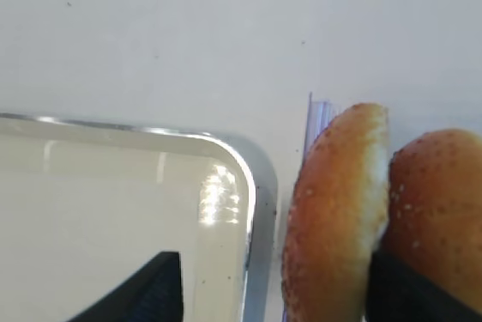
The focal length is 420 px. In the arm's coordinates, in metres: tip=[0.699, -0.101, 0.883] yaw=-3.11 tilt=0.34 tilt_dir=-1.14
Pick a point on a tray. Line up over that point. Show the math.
Tray: at (129, 223)
Spot straight below the gripper: (276, 277)
Offset right in the picture ~ -0.090 m
Offset up in the picture ~ 0.001 m
Picture right, in the arm's axes = (cos(yaw), sin(yaw)) = (cos(-3.11), sin(-3.11)) = (-1.000, -0.032)
Picture up, in the arm's axes = (-sin(yaw), cos(yaw)) = (0.032, -1.000)
Move = offset right * picture right + offset up * picture up = -0.090 * (-1.000, -0.032) + 0.001 * (0.032, -1.000) = (0.090, 0.002) m
Target = tip + move = (0.699, -0.101) + (0.090, 0.002) = (0.789, -0.099) m
Distance to move = sqrt(0.090**2 + 0.002**2) = 0.090 m
Already lined up (within 0.02 m)? 0.090 >= 0.02, so no
